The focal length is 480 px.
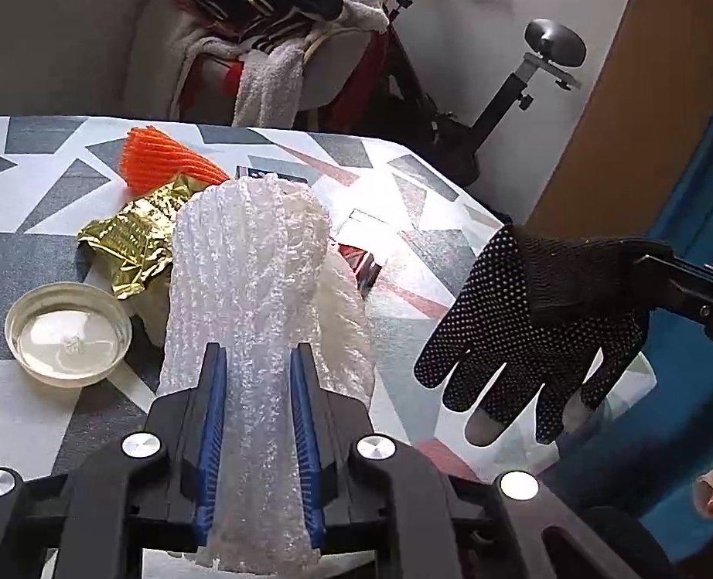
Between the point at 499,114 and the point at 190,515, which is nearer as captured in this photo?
the point at 190,515

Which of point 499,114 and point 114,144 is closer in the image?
point 114,144

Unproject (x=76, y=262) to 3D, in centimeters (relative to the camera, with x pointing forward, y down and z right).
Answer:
(35.5, -1.9, -23.7)

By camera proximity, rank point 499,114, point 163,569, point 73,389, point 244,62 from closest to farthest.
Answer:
1. point 163,569
2. point 73,389
3. point 244,62
4. point 499,114

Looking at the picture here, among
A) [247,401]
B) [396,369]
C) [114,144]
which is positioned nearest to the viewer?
[247,401]

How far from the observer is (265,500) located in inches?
4.05

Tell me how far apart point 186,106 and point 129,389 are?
1092 mm

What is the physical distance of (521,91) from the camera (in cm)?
139.4

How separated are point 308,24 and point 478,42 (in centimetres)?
80.2

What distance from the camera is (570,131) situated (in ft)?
4.601

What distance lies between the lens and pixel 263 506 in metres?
0.102

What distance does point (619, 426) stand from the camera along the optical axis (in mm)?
460

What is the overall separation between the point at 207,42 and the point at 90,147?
0.751m

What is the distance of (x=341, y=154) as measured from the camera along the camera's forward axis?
0.721 metres

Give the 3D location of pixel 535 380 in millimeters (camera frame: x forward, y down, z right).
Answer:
(279, 58, 113)

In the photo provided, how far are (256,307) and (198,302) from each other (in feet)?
0.065

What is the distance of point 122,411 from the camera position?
27.8 centimetres

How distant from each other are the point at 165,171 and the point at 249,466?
1.247 feet

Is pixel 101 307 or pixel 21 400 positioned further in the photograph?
pixel 101 307

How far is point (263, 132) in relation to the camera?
2.270ft

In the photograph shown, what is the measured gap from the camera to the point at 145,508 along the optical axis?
6.6cm

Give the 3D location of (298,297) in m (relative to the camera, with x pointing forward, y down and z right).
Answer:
(0.128, 0.002, -0.015)

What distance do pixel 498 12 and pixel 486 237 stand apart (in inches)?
49.97
